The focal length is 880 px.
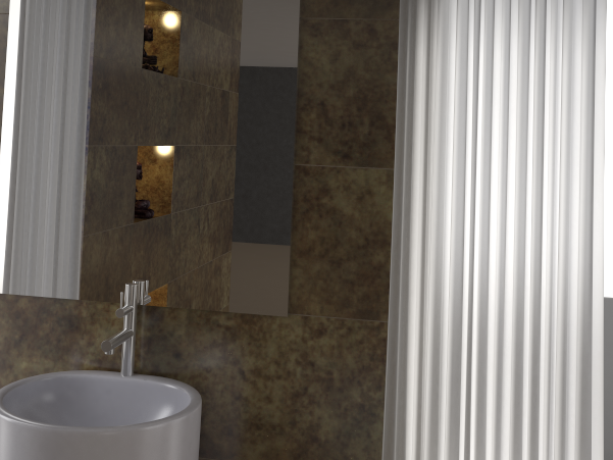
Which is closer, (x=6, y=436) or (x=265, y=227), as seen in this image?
(x=6, y=436)

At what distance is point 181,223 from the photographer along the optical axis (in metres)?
2.19

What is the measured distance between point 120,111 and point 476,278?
0.95 meters

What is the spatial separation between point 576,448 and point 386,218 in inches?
25.1

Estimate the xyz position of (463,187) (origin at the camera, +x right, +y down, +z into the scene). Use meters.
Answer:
(0.36, -0.10, 2.05)

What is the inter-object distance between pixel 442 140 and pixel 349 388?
622 millimetres

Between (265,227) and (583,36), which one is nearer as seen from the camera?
(583,36)

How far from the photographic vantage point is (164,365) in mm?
2239

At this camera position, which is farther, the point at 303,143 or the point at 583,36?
the point at 303,143

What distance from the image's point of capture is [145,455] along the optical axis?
6.12 feet

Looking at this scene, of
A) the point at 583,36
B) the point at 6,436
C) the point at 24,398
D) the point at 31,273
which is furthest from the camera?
the point at 31,273

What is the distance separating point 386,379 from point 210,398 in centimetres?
43

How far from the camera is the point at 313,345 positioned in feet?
7.15

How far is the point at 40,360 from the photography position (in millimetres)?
2286

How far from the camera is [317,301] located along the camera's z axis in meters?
2.17

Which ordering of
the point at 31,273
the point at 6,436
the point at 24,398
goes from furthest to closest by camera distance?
1. the point at 31,273
2. the point at 24,398
3. the point at 6,436

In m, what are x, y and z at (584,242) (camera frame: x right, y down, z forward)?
(0.62, 0.02, 2.02)

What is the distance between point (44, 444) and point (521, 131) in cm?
121

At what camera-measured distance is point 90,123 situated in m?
2.20

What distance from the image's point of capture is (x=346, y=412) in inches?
86.0

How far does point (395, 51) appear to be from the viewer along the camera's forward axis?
6.84 ft

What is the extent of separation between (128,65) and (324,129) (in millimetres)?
525

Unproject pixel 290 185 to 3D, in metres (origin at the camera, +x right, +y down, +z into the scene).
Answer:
(-0.04, -0.11, 2.14)
